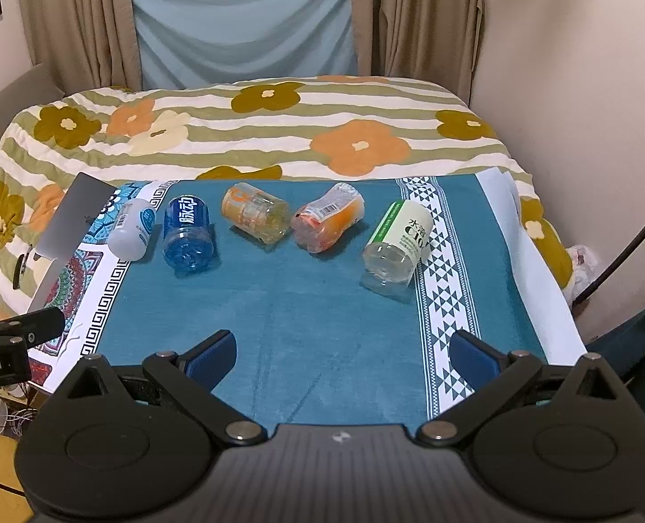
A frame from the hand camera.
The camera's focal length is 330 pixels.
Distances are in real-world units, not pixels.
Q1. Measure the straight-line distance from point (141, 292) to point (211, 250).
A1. That's roughly 116 mm.

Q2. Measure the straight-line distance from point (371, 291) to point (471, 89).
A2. That's roughly 1373 mm.

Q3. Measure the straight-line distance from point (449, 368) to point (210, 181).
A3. That's roughly 461 mm.

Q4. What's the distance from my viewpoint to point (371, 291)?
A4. Approximately 383 mm.

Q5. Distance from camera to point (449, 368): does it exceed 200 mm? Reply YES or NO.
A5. YES.

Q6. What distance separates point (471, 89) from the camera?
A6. It's 1281 mm away.

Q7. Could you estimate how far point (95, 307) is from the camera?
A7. It's roughly 374 mm from the lens.

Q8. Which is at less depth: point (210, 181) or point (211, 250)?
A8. Point (211, 250) sits closer.

